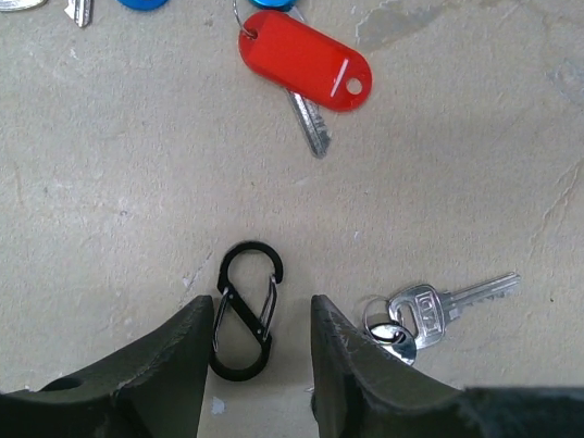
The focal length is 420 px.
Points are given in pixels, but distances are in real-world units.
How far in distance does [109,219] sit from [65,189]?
0.058ft

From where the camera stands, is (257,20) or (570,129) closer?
(257,20)

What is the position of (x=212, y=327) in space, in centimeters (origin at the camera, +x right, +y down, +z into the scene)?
(-2.7, 3.7, 14.3)

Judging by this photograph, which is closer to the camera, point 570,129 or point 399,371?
point 399,371

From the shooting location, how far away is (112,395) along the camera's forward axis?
62 mm

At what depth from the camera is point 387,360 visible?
87mm

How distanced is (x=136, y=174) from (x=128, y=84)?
0.101 feet

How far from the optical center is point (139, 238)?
0.148 metres

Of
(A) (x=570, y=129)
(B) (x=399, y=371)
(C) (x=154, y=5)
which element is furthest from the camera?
(A) (x=570, y=129)

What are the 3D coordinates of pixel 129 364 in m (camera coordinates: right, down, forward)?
(-0.032, 0.029, 0.083)

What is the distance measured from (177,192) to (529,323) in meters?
0.144

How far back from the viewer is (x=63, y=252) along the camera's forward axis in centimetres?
14.5

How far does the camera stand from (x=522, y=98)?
161mm

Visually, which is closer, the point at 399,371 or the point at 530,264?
the point at 399,371

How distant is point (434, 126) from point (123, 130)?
0.365 ft

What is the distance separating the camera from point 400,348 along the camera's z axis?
15.5 centimetres

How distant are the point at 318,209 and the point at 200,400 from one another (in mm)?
75

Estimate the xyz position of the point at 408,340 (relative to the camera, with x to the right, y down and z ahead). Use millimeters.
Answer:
(43, 45, 156)

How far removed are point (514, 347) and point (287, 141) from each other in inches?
4.73

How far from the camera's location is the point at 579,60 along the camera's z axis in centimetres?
16.3

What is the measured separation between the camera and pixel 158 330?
0.341ft

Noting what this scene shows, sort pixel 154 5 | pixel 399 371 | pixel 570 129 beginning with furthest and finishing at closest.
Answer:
pixel 570 129 > pixel 154 5 > pixel 399 371

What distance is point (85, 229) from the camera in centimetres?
14.6
